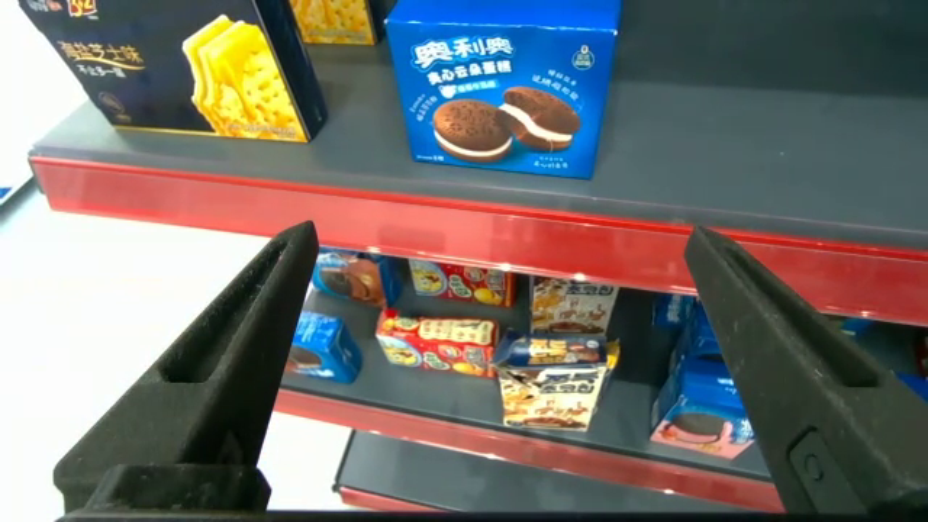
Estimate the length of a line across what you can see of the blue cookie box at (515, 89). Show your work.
Physical size ≈ 9.6 cm
Endpoints: (399, 89), (608, 89)
Size in the image = 608 - 399 = 209 px
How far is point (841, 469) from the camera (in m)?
0.074
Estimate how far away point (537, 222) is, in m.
0.235
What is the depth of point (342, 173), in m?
0.261
